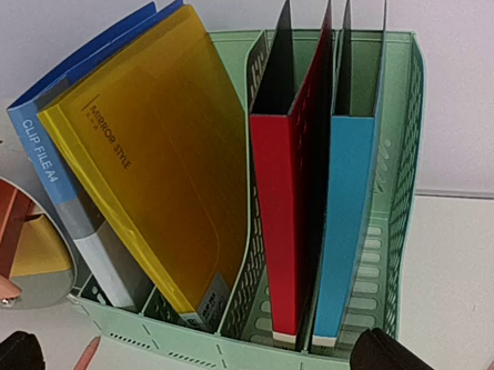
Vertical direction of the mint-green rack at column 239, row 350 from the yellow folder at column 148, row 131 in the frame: down
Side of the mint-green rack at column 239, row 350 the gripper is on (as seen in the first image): left
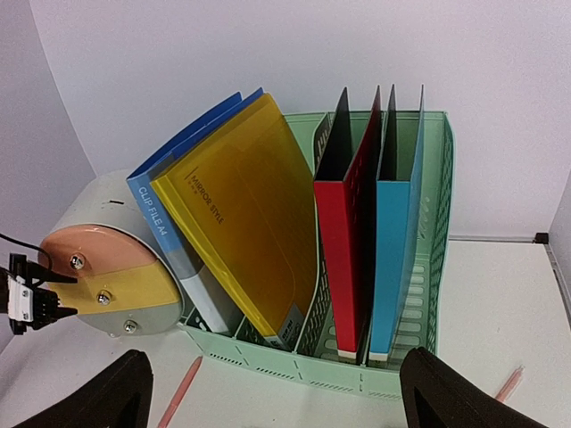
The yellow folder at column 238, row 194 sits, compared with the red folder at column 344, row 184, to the left in the photo.
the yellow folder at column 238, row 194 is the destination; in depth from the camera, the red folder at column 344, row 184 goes farther
